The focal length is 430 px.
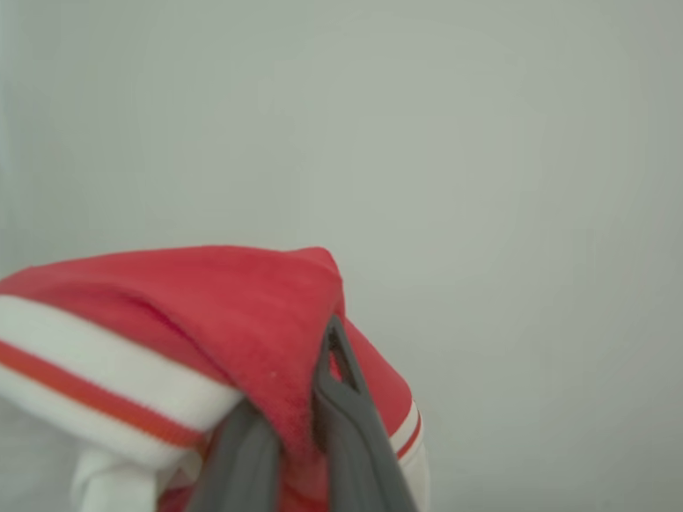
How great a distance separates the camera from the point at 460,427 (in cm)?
60.8

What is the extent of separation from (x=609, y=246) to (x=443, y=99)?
0.256 metres

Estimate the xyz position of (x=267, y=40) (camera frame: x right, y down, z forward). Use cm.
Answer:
(-10.6, -30.4, 63.0)

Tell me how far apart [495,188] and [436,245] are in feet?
0.323

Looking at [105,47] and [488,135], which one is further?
[105,47]

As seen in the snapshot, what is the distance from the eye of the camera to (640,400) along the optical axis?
50.8 cm

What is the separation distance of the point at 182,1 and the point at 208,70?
111 mm

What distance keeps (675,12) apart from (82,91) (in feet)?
2.916

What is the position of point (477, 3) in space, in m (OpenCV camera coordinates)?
(0.152, -0.283, 0.515)

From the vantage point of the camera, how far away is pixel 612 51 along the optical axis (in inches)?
18.54

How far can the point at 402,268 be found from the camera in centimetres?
60.4

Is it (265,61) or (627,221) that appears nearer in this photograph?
(627,221)

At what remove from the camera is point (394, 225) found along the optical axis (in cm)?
59.9

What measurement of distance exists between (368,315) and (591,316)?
0.282 metres

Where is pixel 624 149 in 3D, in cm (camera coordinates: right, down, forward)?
(29.9, -11.2, 48.0)

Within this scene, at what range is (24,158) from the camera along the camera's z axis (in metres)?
0.914

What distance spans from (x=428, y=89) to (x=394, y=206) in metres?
0.147

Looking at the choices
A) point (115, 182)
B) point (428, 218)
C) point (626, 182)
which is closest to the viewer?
point (626, 182)

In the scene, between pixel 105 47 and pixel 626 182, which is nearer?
pixel 626 182

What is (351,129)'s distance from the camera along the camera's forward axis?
23.72 inches

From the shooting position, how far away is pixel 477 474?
1.999 feet

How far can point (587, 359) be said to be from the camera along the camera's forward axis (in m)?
0.525

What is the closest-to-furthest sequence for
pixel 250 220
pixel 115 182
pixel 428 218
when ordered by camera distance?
pixel 428 218 < pixel 250 220 < pixel 115 182
